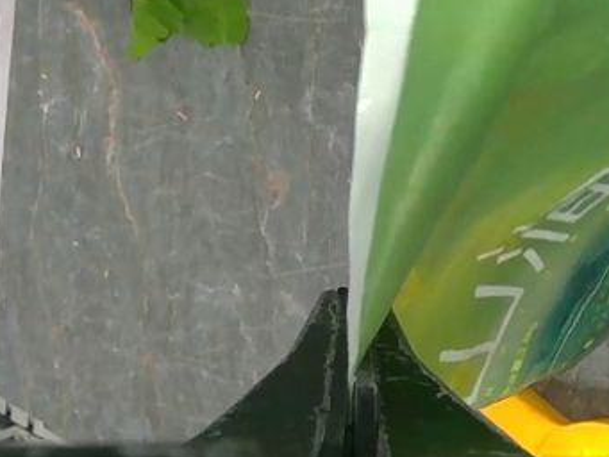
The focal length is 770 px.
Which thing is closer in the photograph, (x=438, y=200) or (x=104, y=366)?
(x=438, y=200)

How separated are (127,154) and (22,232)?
0.455ft

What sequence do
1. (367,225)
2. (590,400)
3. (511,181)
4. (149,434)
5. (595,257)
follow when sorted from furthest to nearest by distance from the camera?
(149,434), (590,400), (595,257), (511,181), (367,225)

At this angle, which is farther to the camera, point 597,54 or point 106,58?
point 106,58

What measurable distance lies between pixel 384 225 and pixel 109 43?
49.3 cm

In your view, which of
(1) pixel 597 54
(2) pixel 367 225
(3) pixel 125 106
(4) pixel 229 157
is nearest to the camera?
(2) pixel 367 225

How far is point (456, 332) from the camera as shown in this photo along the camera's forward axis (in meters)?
0.190

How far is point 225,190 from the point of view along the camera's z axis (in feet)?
1.704

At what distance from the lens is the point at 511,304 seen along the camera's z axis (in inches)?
7.98

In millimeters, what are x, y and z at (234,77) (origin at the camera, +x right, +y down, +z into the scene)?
(-44, -98, 502)

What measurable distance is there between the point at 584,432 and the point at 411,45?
0.316m

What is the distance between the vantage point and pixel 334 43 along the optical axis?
0.458 metres

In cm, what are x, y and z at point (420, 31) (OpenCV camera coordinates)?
(1.6, -2.7, 10.5)

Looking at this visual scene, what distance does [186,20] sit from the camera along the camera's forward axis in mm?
501

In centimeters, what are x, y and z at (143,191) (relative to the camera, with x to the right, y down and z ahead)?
(-11.3, -2.6, 56.1)

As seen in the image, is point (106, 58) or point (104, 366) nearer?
point (106, 58)

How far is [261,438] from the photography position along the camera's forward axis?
82mm

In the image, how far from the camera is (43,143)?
24.04 inches

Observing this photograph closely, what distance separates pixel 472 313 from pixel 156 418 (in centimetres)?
44.5

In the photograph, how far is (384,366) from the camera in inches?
4.10

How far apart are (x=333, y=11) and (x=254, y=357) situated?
0.767 ft

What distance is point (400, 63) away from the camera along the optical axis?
10.6cm

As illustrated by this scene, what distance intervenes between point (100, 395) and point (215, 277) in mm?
162
